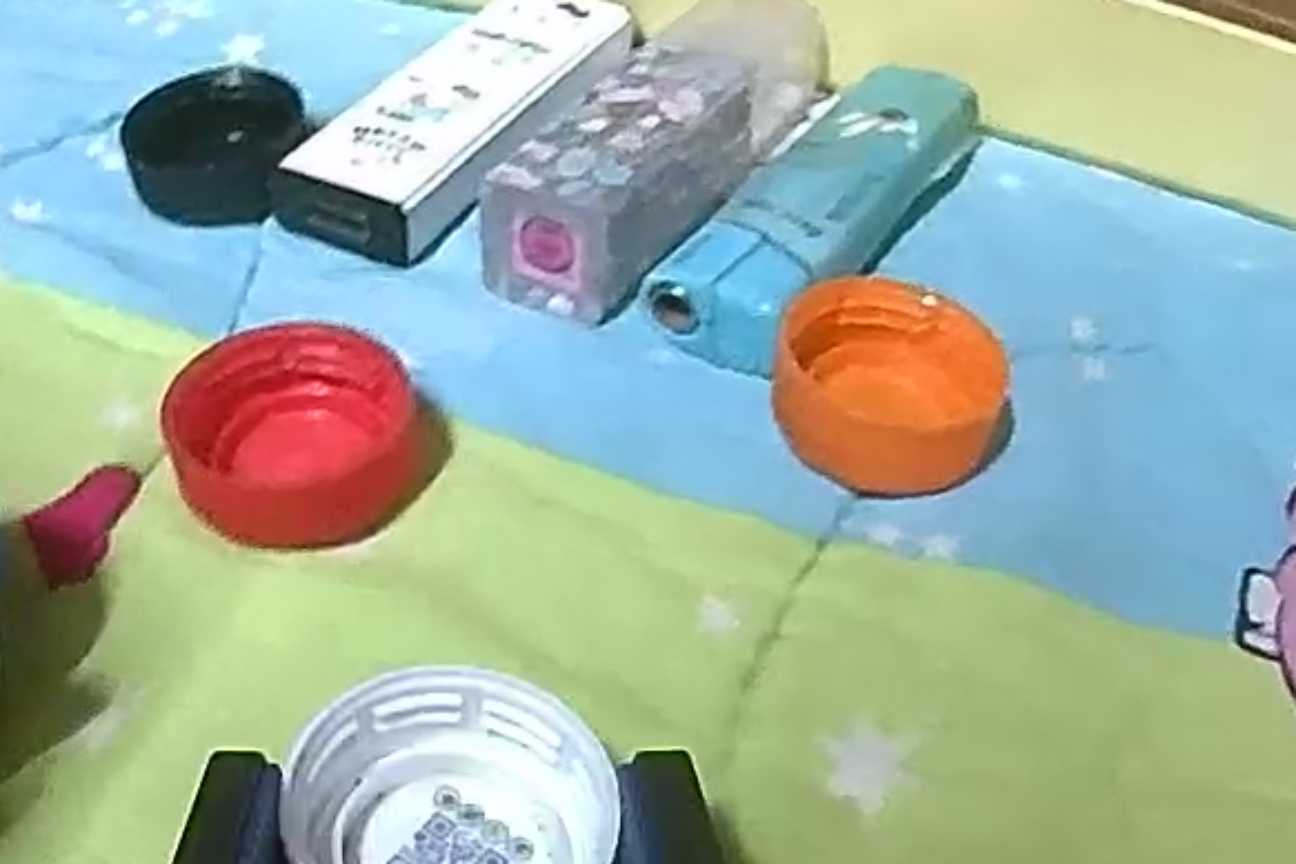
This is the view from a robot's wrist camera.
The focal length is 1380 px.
### For someone standing behind the camera and looking the same way, is the orange lid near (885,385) to their left or right?
Right

### If this photo were flipped vertically, top to bottom, would the orange lid be on the right or left side of the black cap near (207,143)?
Right

### If this photo were rotated a full 360 degrees, would the white plastic bottle cap near (454,805) end up to the left or right of the black cap near (207,143)?
Right

### If the black cap near (207,143) were moved to exactly where the white plastic bottle cap near (454,805) is, would it look smaller in the photo?
No

